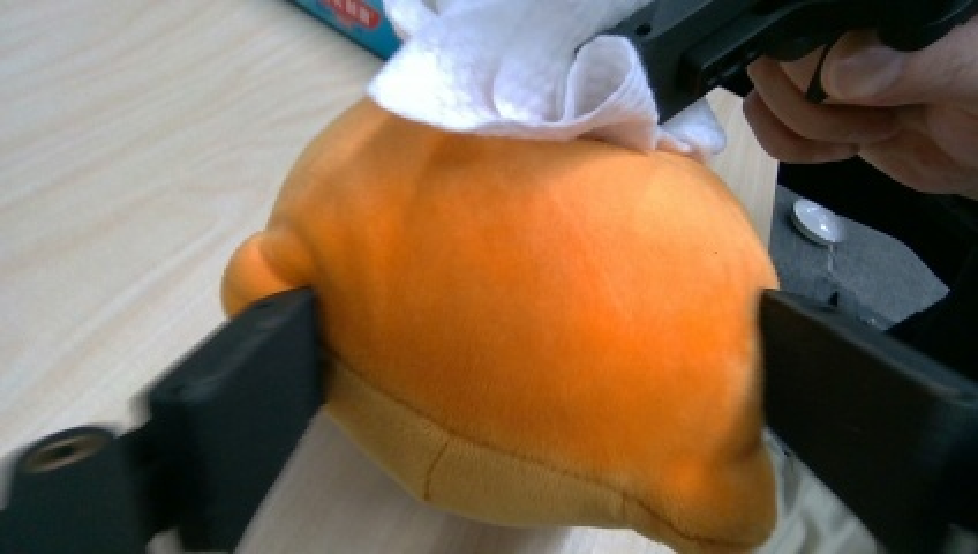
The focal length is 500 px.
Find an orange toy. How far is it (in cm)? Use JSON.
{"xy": [538, 273], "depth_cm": 7.6}
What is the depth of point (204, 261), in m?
0.188
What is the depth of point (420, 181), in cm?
9.2
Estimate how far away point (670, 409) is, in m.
0.076
